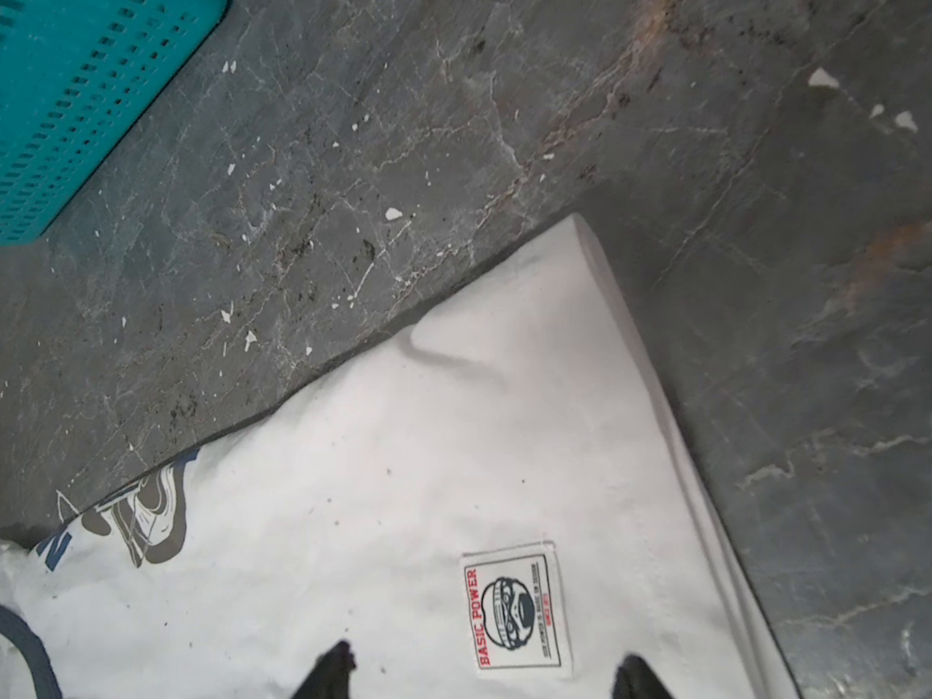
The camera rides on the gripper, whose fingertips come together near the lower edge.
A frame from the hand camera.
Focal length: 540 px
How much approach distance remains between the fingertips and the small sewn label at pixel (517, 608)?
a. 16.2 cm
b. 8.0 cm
b
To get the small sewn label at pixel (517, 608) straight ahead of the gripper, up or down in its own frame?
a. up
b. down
b
